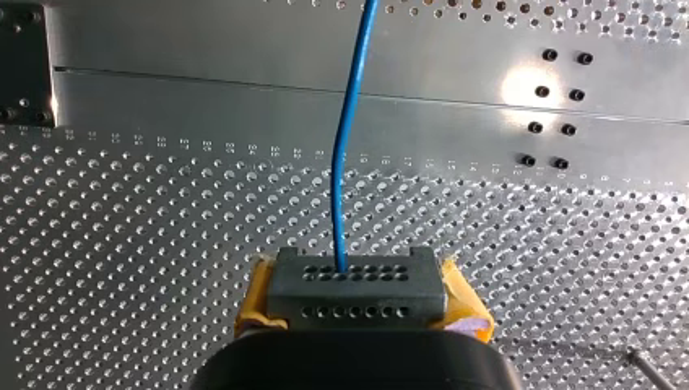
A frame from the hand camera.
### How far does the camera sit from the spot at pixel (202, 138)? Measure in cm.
43.4 centimetres.

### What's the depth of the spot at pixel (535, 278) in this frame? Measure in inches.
18.8 inches.

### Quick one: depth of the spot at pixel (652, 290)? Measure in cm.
48.1 centimetres.

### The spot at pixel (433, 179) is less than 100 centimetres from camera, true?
Yes.

